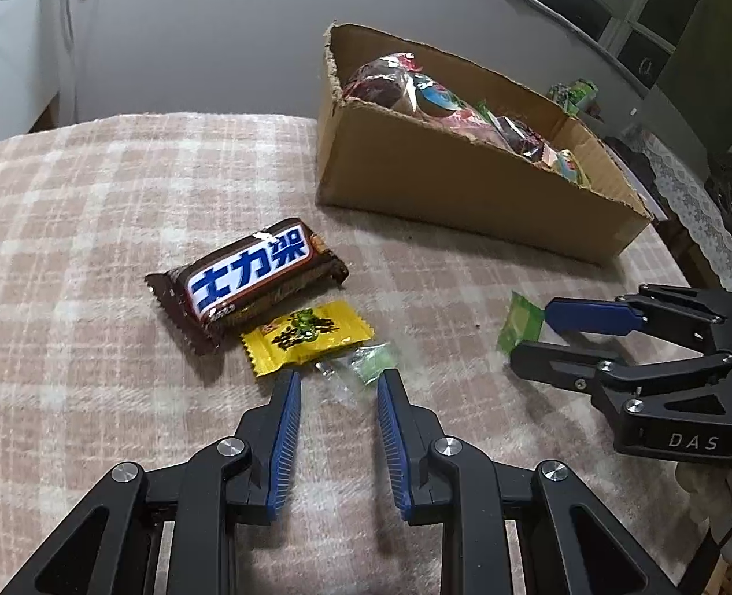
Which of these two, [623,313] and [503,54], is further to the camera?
[503,54]

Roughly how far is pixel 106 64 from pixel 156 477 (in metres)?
0.673

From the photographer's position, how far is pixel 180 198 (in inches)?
6.28

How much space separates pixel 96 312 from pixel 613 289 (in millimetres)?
339

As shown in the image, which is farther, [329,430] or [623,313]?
[623,313]

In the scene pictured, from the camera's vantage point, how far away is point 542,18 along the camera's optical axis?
54.3cm

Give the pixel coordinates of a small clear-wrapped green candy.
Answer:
(368, 360)

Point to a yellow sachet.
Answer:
(306, 336)

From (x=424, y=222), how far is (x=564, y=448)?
14.7 centimetres

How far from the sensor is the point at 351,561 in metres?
0.096

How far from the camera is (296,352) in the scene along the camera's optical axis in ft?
0.415

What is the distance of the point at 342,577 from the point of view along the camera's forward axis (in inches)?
3.61

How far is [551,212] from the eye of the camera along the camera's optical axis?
19.3cm

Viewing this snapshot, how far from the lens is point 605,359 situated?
0.121 m

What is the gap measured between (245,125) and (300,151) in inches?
1.83

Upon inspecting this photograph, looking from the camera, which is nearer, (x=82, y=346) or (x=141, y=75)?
(x=82, y=346)

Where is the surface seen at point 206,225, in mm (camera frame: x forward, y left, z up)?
(155, 76, 34)

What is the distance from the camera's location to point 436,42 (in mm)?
569

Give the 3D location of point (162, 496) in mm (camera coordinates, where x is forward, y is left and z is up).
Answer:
(60, 44, -45)
